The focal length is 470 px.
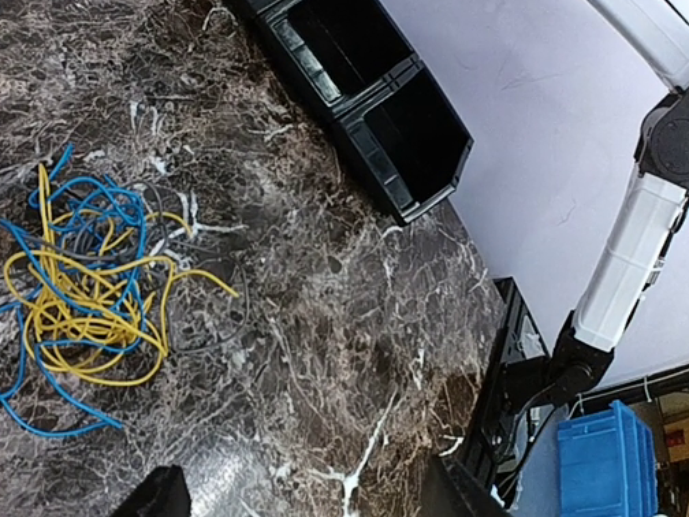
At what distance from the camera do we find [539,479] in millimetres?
582

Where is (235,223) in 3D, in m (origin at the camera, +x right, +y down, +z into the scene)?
(-0.077, -0.024, 0.324)

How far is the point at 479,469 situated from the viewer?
0.471 meters

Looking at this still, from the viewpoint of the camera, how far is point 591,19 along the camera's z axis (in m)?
0.503

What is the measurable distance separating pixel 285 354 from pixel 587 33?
0.548 meters

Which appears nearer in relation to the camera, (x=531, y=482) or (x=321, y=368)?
(x=321, y=368)

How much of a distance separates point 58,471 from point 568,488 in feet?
2.321

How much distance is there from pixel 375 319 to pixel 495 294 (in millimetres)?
305

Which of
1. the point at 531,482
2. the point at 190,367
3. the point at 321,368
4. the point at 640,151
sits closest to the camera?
the point at 190,367

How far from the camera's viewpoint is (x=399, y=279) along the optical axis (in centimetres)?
46.5

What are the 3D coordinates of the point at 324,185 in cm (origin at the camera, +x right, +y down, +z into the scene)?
(-1.8, -6.6, 42.1)

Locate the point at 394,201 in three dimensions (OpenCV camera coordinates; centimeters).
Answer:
(4.7, -5.3, 43.9)

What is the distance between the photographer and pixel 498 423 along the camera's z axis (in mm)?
510

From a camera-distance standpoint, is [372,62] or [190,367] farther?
[372,62]

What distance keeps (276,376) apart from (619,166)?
55.4 centimetres

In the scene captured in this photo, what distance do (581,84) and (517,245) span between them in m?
0.266

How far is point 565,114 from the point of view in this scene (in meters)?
0.581

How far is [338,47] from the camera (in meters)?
0.537

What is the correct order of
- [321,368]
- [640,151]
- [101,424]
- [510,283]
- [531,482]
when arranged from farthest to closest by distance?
[510,283]
[531,482]
[640,151]
[321,368]
[101,424]

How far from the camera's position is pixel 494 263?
0.738 meters

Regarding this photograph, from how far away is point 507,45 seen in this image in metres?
0.570

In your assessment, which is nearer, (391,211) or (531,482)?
(391,211)

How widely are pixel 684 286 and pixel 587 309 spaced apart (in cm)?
32.0
